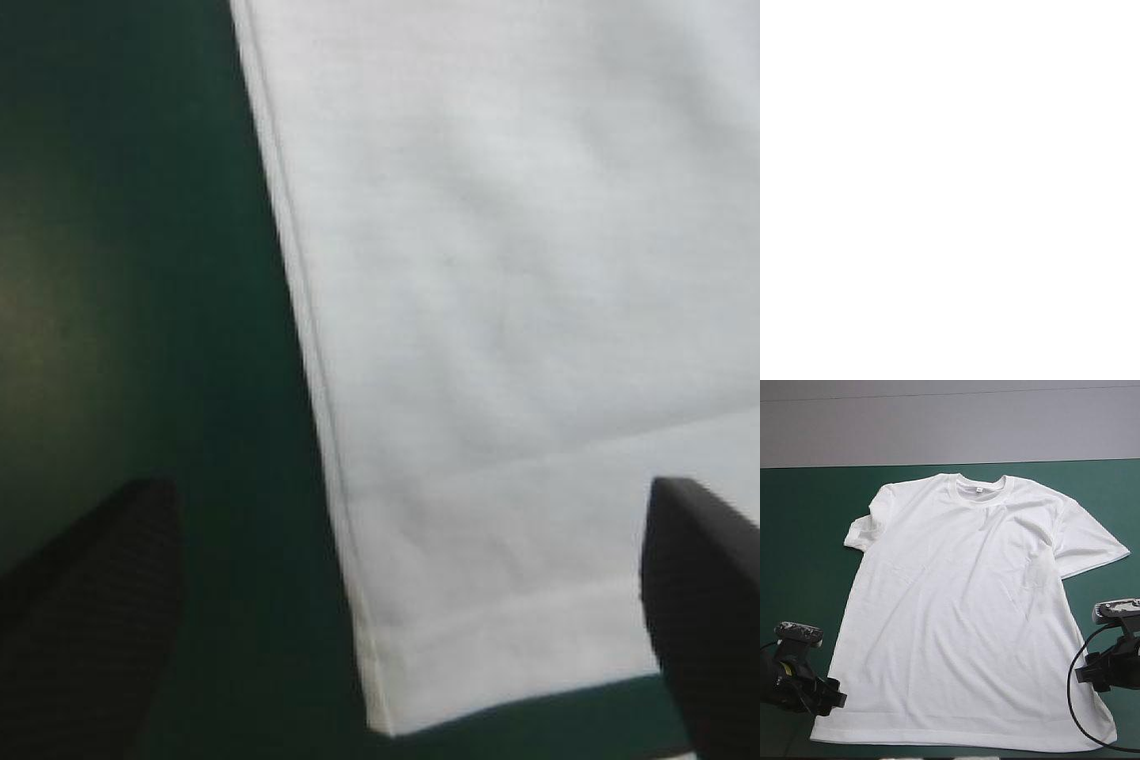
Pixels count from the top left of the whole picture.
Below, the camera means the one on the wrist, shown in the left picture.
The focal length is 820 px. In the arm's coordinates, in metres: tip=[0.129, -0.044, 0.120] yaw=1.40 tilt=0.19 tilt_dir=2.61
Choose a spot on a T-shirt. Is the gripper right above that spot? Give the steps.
T-shirt: at (617, 261)
Going straight down, the gripper lands at: (400, 431)
Error right in the picture ~ 0.047 m
Error up in the picture ~ 0.032 m
Picture right, in the arm's axes = (cos(yaw), sin(yaw)) = (cos(1.40), sin(1.40)) = (0.170, 0.985)
Picture up, in the arm's axes = (-sin(yaw), cos(yaw)) = (-0.985, 0.170)
Move = error right * picture right + error up * picture up = 0.047 * (0.170, 0.985) + 0.032 * (-0.985, 0.170) = (-0.024, 0.052) m
Target = tip + move = (0.129, -0.044) + (-0.024, 0.052) = (0.105, 0.008) m
Distance to move = sqrt((-0.024)**2 + 0.052**2) = 0.057 m
Lined up (within 0.02 m)? 0.057 >= 0.02, so no
